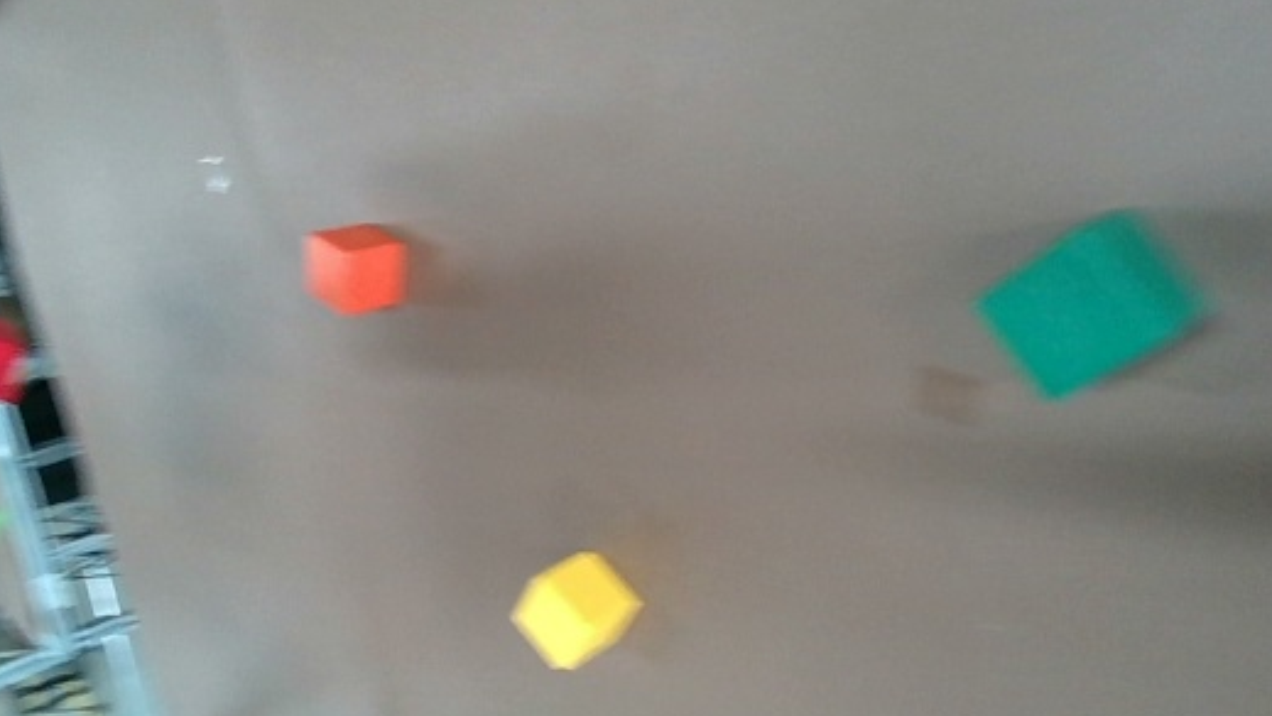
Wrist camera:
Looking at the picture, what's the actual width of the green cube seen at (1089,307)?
7.0 centimetres.
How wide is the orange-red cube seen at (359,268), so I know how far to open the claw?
8.2 centimetres.
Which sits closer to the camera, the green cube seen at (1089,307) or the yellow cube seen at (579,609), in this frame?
The green cube.
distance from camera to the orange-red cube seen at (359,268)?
69.6 centimetres.
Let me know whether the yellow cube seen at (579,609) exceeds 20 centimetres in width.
No.
